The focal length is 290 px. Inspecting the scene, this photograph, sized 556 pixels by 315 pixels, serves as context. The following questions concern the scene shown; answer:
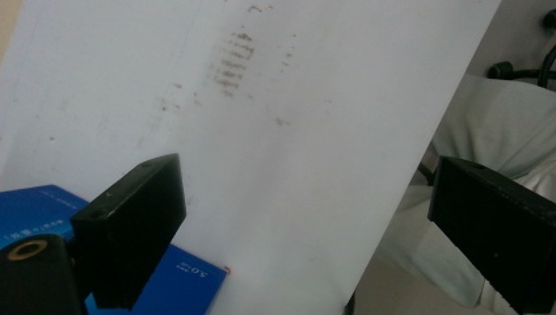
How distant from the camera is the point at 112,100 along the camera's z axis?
339mm

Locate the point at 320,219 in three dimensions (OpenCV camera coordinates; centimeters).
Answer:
(4.9, 7.2, 32.9)

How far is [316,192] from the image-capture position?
1.072 ft

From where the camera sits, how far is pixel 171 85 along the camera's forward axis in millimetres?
332

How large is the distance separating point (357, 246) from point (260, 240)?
11.3 centimetres

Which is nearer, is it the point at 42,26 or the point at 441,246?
the point at 42,26

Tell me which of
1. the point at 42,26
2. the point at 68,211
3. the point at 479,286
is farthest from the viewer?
the point at 479,286

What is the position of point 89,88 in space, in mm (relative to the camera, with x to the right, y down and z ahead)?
(-227, -83, 340)

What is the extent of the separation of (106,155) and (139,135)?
0.160 feet

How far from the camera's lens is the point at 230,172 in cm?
33.3

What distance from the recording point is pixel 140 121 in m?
0.338

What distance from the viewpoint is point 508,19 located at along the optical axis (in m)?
0.927

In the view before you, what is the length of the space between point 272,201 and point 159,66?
0.206 meters

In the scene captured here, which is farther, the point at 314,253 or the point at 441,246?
the point at 441,246

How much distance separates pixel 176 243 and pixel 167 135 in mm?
130

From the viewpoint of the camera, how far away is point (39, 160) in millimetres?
352

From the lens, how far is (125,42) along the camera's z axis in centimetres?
33.3

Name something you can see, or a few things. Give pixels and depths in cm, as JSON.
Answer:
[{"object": "white sheet", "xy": [282, 163], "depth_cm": 32.8}, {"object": "blue box", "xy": [39, 210], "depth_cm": 28.9}]
